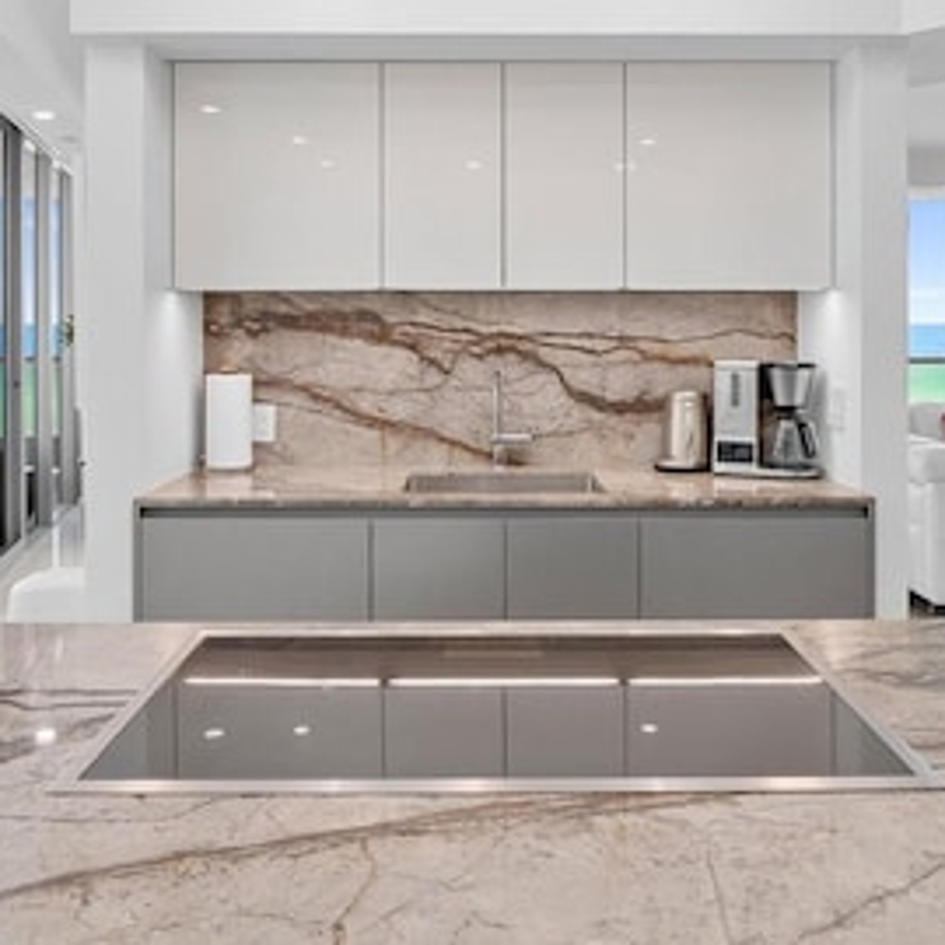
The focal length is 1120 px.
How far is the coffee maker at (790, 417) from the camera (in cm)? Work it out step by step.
Endpoints: (789, 361), (792, 474)
Real span ≈ 36.8 cm
Apparent span = sqrt((792 - 789)^2 + (474 - 361)^2) = 113 px
Distance = focal length * real span / apparent span = 1120 * 36.8 / 113 = 364.7 cm
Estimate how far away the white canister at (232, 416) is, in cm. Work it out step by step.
Endpoints: (228, 372), (228, 472)
Real span ≈ 33.1 cm
Apparent span = 472 - 372 = 100 px
Distance = focal length * real span / apparent span = 1120 * 33.1 / 100 = 370.7 cm
